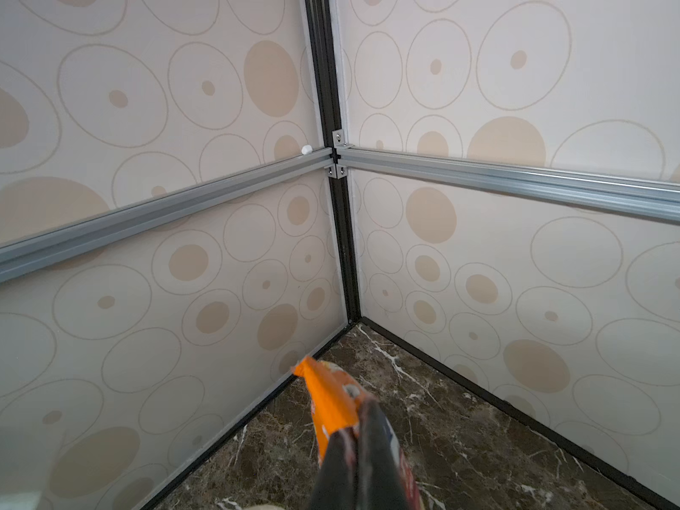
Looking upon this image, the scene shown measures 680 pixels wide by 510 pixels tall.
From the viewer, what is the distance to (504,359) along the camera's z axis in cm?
53.4

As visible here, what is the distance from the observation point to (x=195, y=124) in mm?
432

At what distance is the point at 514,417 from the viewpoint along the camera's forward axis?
52.1 cm

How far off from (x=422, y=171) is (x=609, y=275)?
0.955 ft

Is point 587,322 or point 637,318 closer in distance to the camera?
point 637,318

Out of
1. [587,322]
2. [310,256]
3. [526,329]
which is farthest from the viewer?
[310,256]

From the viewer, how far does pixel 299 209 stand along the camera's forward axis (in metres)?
0.61

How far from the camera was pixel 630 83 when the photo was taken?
0.28 metres

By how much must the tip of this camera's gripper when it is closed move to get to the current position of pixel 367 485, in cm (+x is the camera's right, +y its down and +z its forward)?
(0.1, -0.3, -3.3)

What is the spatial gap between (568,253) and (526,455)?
13.14 inches

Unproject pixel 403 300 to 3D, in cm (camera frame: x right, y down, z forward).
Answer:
(15.3, 10.1, 67.2)

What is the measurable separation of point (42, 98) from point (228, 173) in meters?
0.21

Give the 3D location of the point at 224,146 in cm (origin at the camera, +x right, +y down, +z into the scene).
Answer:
(-18.3, -16.2, 46.8)

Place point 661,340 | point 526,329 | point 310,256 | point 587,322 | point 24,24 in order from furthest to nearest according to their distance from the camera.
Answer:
point 310,256
point 526,329
point 587,322
point 661,340
point 24,24

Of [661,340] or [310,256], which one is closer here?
[661,340]

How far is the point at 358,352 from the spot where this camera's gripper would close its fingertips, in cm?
62.3

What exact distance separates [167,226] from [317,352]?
472mm

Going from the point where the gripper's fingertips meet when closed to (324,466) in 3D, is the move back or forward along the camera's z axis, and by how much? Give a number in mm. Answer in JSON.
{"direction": "back", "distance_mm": 28}

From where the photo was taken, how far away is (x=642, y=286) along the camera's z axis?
0.34 metres

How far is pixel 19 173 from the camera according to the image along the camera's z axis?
1.090 feet

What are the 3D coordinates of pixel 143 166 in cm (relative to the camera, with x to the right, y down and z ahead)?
(-26.5, -11.3, 40.4)

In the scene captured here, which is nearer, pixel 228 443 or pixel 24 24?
pixel 24 24

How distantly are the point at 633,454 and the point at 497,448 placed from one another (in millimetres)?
203

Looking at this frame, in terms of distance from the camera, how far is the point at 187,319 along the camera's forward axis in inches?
20.03

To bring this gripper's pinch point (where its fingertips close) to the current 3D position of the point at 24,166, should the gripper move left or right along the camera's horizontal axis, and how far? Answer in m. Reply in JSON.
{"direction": "left", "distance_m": 0.347}

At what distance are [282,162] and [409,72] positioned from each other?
252 mm

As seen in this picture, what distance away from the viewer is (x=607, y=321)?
0.38 meters
